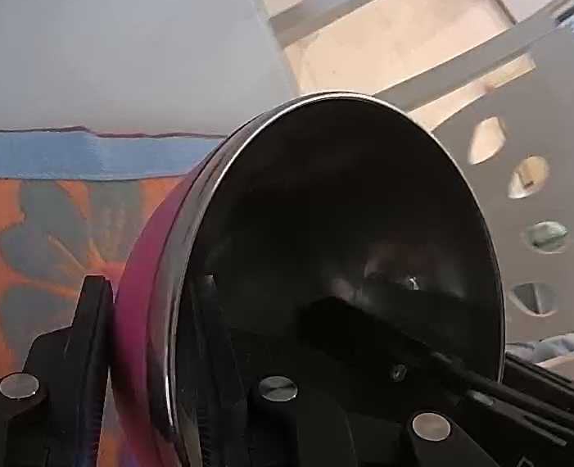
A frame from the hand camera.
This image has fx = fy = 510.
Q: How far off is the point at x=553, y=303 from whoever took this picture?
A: 47.5 centimetres, roughly.
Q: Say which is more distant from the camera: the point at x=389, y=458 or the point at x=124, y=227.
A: The point at x=124, y=227 is the farther one.
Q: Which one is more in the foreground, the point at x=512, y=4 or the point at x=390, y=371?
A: the point at x=390, y=371
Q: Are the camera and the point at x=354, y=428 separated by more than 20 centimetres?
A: No.
